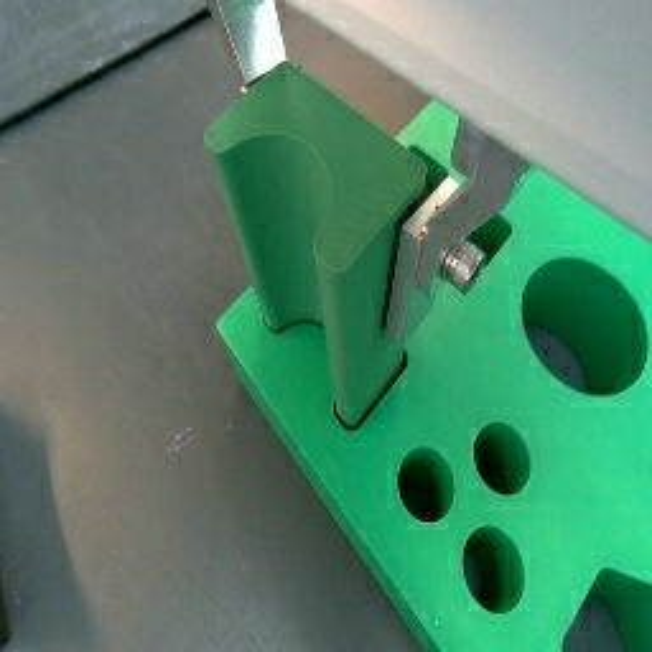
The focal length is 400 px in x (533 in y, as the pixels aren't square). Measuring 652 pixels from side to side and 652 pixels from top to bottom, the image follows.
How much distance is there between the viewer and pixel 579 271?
0.191 m

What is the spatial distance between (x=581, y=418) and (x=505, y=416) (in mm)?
30

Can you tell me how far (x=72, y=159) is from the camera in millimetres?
306

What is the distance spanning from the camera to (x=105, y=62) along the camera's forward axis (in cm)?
33.5

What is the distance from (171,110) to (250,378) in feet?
0.730

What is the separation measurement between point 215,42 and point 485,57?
34.2 centimetres

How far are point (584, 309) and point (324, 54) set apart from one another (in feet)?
0.814

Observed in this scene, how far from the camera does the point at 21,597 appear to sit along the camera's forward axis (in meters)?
0.196

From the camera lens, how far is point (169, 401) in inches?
8.99

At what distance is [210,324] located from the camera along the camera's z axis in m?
0.245

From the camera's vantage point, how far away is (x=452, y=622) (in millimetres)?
138

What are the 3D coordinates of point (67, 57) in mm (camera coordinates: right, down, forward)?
(-208, -167, 326)

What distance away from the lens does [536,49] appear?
6.1 centimetres

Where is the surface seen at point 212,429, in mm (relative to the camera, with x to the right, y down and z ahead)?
(-59, 43, 221)

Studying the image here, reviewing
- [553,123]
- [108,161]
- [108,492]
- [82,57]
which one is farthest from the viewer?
[82,57]

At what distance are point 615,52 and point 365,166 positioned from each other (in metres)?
0.063

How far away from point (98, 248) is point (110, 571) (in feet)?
0.525

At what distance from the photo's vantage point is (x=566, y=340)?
0.218 metres

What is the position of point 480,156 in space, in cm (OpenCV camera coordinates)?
(3.6, -2.9, 8.9)

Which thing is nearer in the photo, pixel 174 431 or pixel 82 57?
pixel 174 431

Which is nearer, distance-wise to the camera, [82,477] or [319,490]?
[319,490]

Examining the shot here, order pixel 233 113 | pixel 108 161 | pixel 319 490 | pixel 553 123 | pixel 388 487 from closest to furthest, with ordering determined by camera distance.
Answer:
1. pixel 553 123
2. pixel 233 113
3. pixel 388 487
4. pixel 319 490
5. pixel 108 161

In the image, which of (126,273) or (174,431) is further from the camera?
(126,273)
